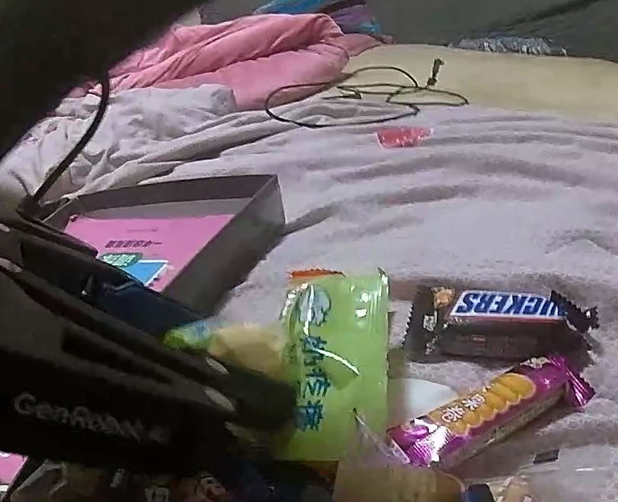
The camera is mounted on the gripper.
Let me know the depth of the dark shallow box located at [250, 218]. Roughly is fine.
31cm
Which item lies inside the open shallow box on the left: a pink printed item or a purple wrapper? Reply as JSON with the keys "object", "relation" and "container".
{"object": "pink printed item", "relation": "in", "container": "open shallow box"}
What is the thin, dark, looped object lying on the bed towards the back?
It is a thin dark cable or cord.
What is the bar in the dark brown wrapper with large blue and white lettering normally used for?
Eating as a snack
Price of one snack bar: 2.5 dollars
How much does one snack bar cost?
2.5 dollars
